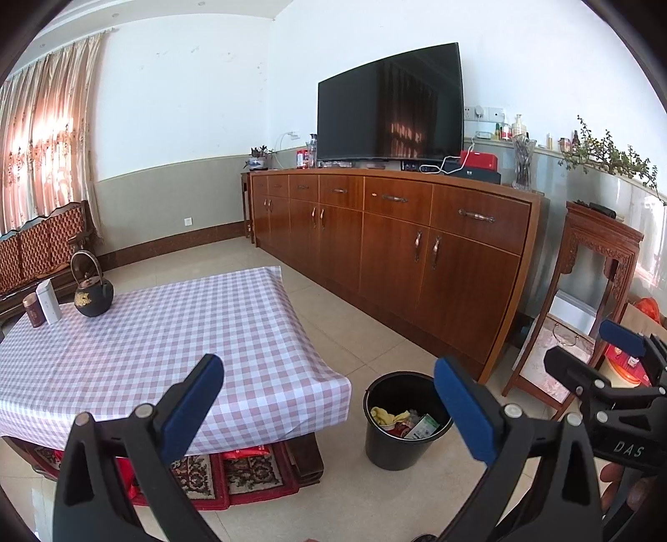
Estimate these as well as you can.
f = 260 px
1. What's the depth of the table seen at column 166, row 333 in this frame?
~19.0in
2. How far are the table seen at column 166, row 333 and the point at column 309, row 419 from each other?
~14.2in
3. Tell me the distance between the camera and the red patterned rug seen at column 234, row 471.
~19.9in
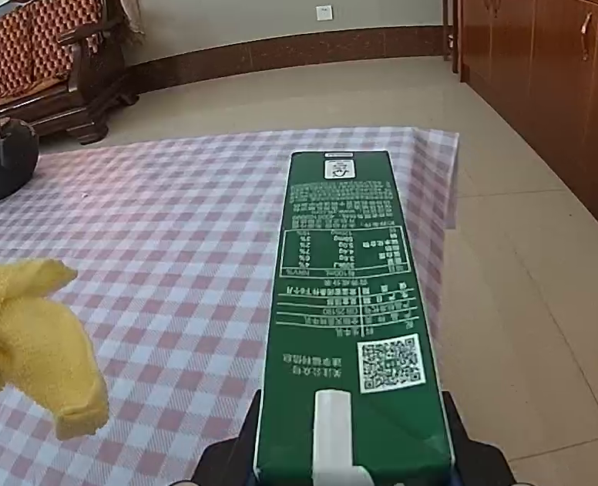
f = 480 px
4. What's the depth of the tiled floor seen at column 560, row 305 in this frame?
~34.0in
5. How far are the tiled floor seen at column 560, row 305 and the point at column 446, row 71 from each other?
~69.3in
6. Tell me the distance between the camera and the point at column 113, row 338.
~12.2in
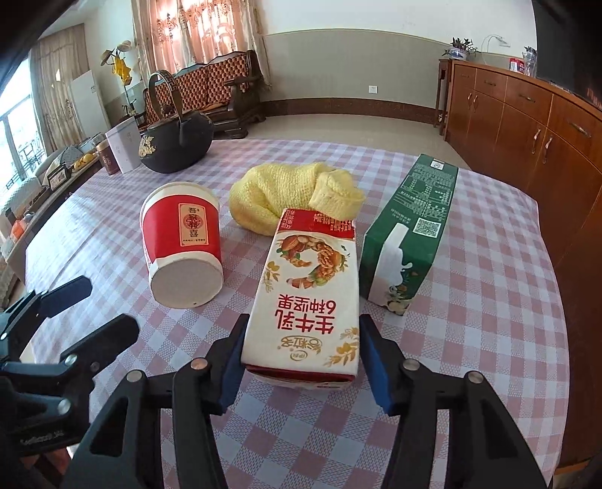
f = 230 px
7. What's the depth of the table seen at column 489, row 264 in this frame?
~5.9in
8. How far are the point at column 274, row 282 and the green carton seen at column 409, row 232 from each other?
~2.9in
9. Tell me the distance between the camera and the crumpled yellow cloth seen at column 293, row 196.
~6.2in
